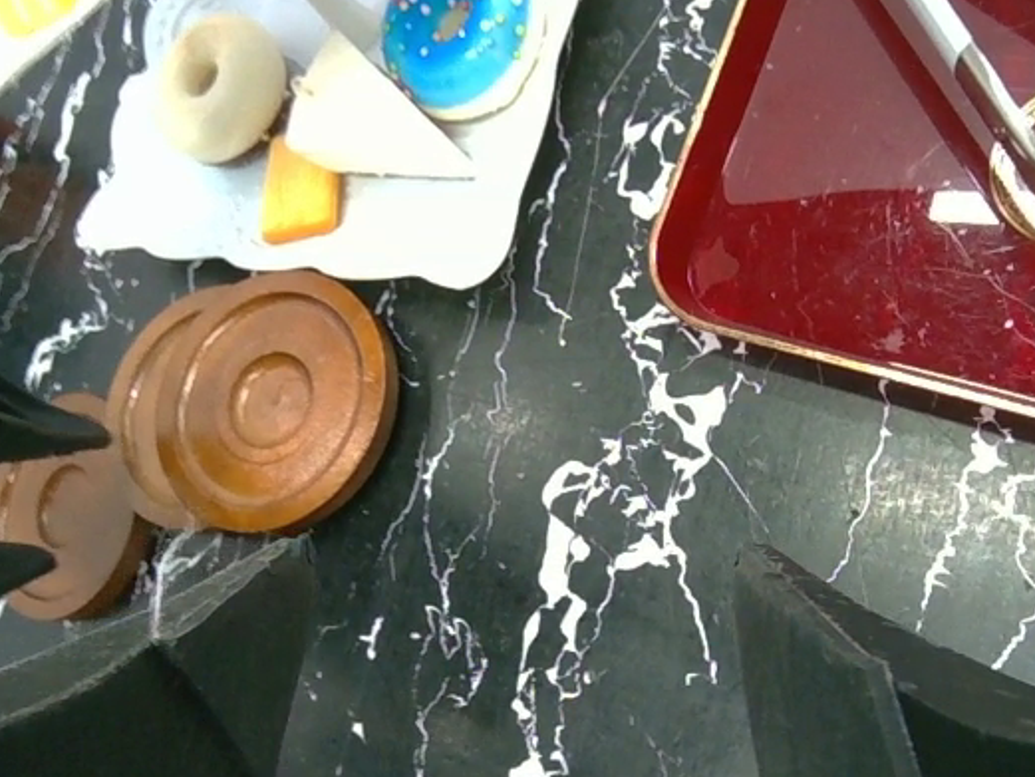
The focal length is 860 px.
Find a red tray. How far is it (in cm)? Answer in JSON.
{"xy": [837, 253], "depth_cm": 27.9}
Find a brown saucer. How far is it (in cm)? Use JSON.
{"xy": [277, 390], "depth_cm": 36.2}
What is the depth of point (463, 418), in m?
0.333
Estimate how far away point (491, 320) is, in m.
0.336
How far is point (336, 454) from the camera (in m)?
0.333
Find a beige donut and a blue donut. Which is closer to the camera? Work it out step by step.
Beige donut: at (223, 64), depth: about 38.2 cm
Blue donut: at (463, 24), depth: about 32.5 cm
Comparison: 32.5 < 38.2
Answer: blue donut
